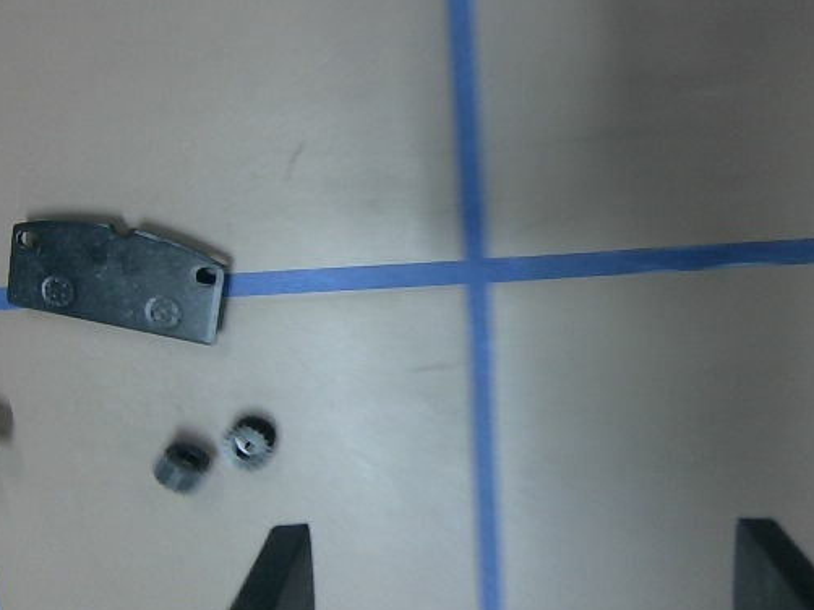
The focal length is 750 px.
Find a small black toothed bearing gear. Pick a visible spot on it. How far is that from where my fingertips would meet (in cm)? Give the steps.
Where the fingertips would meet: at (519, 541), depth: about 16.0 cm
Small black toothed bearing gear: at (250, 440), depth: about 35.1 cm
Forward = object depth - fingertip depth = 35.1 - 16.0 = 19.1 cm
Right of the fingertips: about -11.2 cm
Down from the fingertips: about 2.2 cm
Straight-line distance = sqrt(forward^2 + right^2 + down^2) = sqrt(19.1^2 + (-11.2)^2 + 2.2^2) = 22.3 cm
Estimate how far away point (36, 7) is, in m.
0.332
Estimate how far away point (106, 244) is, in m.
0.337
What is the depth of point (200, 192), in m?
0.346
